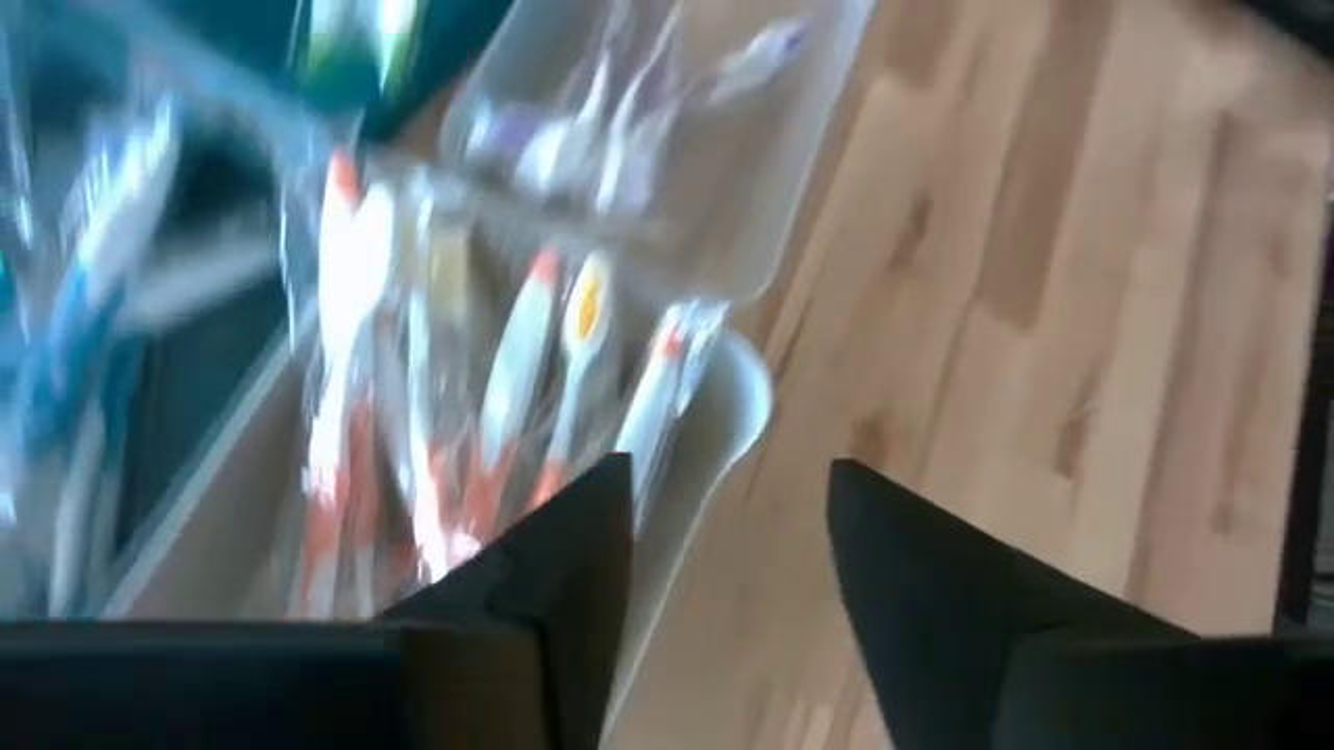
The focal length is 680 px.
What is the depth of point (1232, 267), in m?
0.399
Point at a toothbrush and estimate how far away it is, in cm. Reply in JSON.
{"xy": [526, 340], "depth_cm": 20.1}
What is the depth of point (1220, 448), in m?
0.369
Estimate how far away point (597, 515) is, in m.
0.083
